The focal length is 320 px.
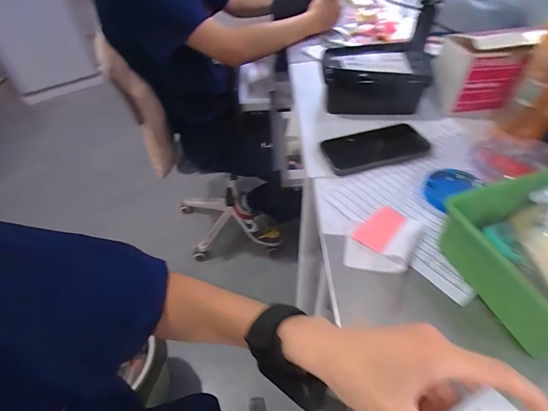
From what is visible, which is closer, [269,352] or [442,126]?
[269,352]

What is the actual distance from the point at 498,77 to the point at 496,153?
6.02 inches

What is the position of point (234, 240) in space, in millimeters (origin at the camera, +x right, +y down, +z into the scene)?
(-172, 152, 1374)

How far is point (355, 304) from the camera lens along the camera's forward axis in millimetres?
325

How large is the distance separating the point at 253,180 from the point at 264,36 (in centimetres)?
104.7

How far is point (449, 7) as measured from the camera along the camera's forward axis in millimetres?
759

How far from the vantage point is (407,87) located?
53.5 centimetres

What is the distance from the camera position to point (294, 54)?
76.9 centimetres

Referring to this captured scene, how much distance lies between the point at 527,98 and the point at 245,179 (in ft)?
4.64

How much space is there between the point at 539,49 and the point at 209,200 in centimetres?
126.0

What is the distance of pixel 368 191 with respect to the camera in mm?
434

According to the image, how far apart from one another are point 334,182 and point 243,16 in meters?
0.85

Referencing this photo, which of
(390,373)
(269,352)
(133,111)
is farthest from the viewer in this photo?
(133,111)

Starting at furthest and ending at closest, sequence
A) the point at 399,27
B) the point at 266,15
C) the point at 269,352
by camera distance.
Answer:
1. the point at 266,15
2. the point at 399,27
3. the point at 269,352

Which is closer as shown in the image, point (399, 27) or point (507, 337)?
point (507, 337)

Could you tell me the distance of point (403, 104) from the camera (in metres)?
0.55

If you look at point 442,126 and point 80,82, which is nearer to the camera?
point 442,126

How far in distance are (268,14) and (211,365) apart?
47.53 inches

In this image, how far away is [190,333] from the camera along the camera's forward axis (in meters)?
0.33

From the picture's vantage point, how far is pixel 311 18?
0.82 m

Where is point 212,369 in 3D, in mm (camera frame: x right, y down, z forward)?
(-216, 574, 1102)

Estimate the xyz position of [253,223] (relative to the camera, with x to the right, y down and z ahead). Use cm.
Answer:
(-8.1, 7.3, 127.0)

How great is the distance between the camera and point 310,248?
0.73 meters
